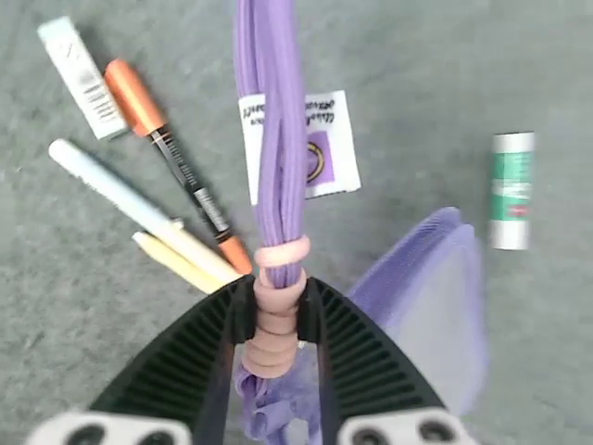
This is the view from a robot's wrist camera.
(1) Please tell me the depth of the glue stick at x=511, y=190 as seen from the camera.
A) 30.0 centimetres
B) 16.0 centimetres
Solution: A)
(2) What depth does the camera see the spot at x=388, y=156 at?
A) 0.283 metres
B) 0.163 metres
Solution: A)
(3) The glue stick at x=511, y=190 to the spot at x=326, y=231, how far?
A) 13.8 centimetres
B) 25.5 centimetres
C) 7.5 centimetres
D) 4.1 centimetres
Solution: A)
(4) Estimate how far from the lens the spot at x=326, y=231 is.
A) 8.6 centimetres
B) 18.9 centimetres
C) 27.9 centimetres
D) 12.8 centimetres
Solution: C)
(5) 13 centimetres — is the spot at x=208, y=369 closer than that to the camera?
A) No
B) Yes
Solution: B)
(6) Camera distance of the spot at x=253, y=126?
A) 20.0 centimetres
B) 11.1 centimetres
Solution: B)
